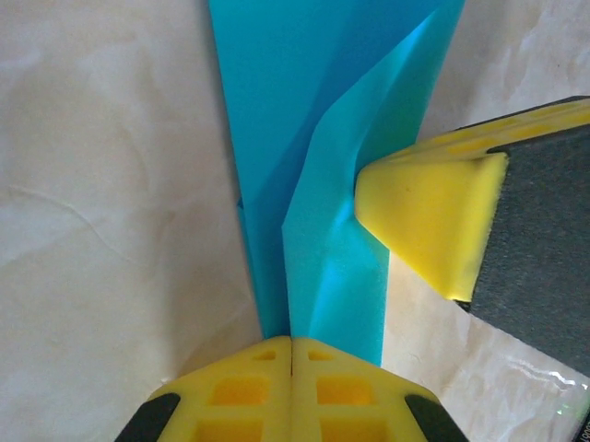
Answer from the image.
State the distance between the gripper fingertips and the teal-blue paper sheet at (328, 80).
72 mm.

